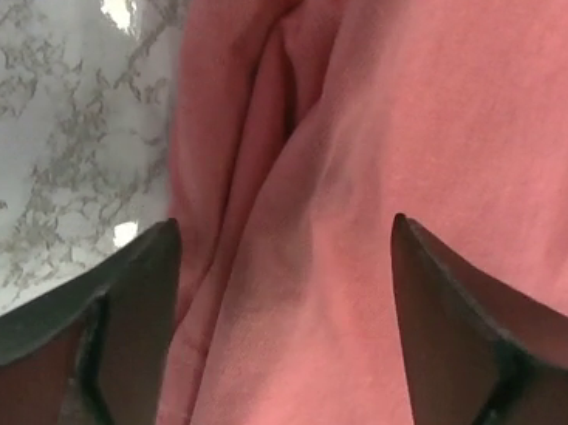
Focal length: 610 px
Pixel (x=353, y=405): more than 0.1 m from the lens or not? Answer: yes
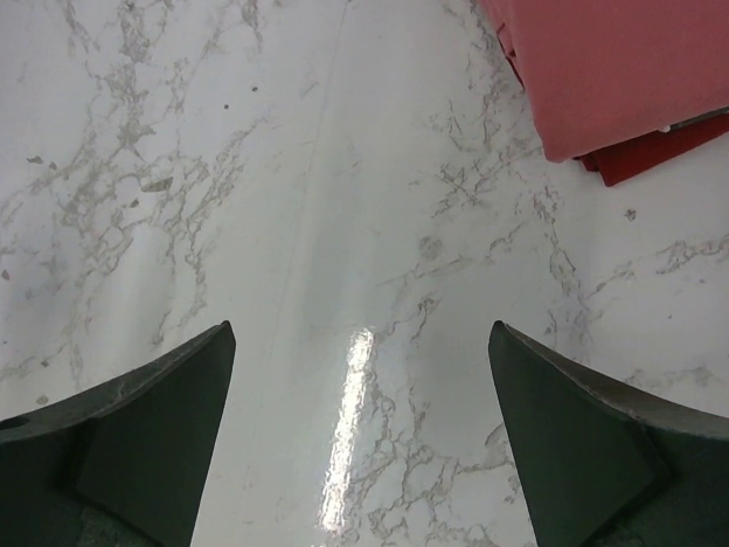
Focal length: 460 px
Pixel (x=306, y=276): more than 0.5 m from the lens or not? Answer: no
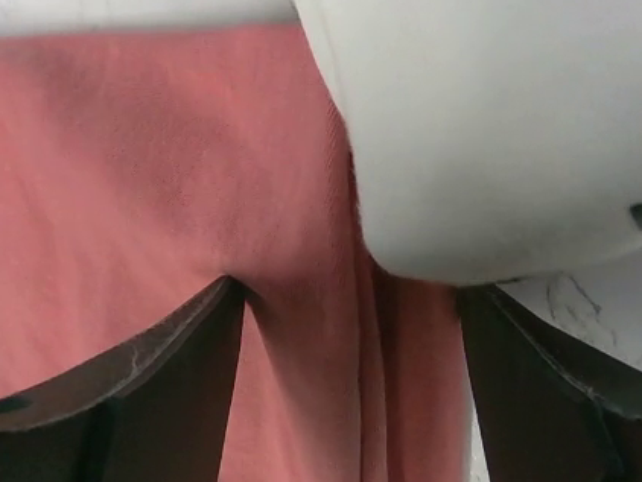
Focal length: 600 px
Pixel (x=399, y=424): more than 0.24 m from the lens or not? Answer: no
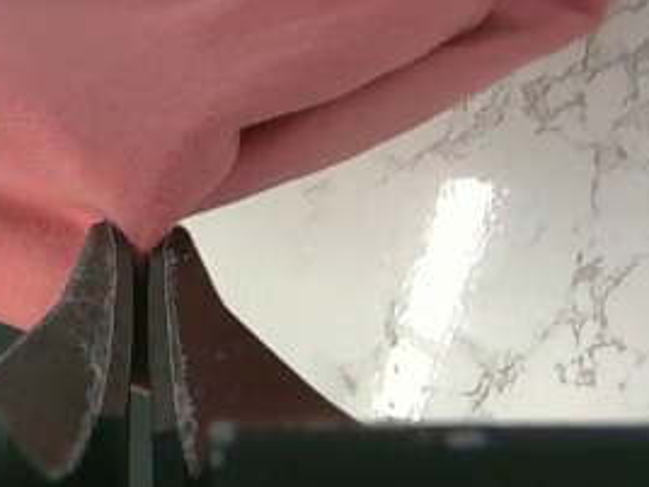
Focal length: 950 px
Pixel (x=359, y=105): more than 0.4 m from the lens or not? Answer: no
